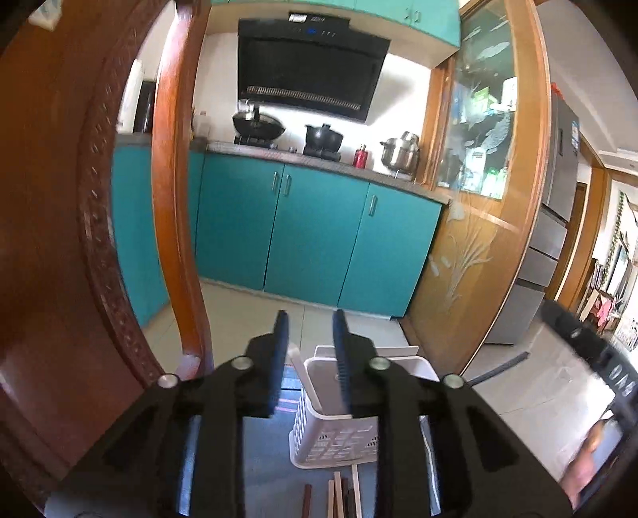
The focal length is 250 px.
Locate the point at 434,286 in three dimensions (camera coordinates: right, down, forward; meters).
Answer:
(0.645, 0.151, 1.140)

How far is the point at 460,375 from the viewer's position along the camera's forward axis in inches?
29.19

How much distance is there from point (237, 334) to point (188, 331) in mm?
820

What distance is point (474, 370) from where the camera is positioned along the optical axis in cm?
102.5

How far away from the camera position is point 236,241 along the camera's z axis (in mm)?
1236

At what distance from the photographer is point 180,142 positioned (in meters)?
0.19

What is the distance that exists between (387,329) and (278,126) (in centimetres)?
129.2

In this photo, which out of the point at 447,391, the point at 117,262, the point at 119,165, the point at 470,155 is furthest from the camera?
the point at 470,155

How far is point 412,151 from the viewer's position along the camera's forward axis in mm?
1353

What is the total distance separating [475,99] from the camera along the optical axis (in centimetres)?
86.5

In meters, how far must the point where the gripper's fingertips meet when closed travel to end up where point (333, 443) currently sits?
0.17

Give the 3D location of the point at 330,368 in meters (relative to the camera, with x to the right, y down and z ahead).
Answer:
(0.023, 0.113, 0.231)

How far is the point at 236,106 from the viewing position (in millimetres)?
1404

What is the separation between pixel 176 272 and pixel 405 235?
1167 mm

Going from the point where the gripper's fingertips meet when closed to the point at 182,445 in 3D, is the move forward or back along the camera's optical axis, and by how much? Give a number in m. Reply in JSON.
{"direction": "back", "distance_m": 0.081}

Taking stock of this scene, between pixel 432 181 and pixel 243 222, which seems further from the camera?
pixel 432 181

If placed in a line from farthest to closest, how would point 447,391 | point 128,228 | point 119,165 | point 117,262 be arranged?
point 128,228 → point 119,165 → point 117,262 → point 447,391

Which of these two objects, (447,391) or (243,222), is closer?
(447,391)

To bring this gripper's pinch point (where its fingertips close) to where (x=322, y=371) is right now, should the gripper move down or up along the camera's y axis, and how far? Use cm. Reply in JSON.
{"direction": "down", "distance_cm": 8.0}

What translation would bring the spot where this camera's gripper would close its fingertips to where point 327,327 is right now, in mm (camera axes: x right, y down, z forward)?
(96, 326, 1092)

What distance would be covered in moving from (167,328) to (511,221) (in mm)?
1413

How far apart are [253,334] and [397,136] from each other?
152.7 cm

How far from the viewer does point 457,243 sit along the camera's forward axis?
39.59 inches

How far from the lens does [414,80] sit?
4.352 feet

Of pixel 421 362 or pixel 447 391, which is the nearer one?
pixel 447 391

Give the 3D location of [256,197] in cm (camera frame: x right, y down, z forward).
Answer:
(-25.1, -28.9, 115.5)

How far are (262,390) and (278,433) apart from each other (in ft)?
0.90
